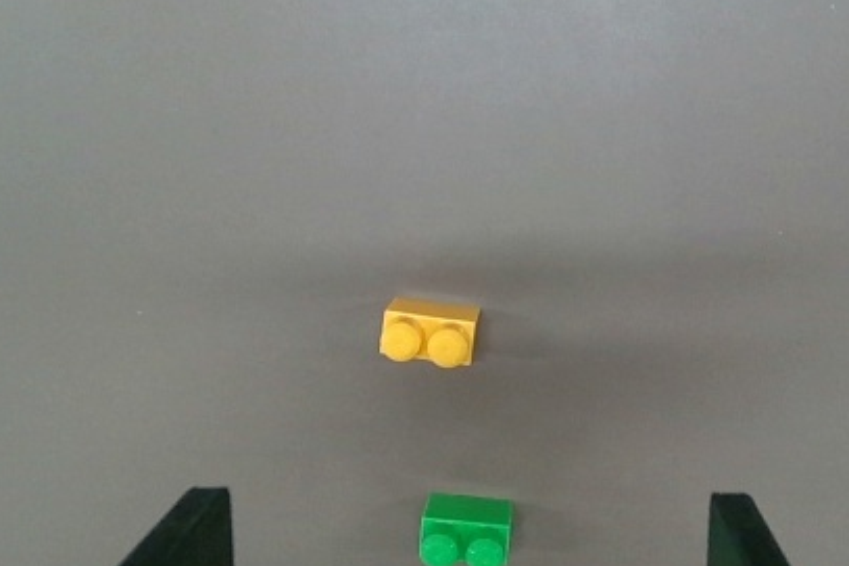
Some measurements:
<question>Ignore everything else; how wide is the green brick?</question>
<answer>2.4 inches</answer>
<question>Work out how long the yellow block is.</question>
<answer>About 2.4 inches.</answer>
<question>Width of the yellow block please.</question>
<answer>Best guess: 1.6 inches.</answer>
<question>How much distance lies between the green brick at (466, 529) and the yellow block at (420, 331), point to point?</question>
<answer>About 5.8 inches.</answer>
<question>Depth estimate for the green brick, please.</question>
<answer>Somewhere near 22.3 inches.</answer>
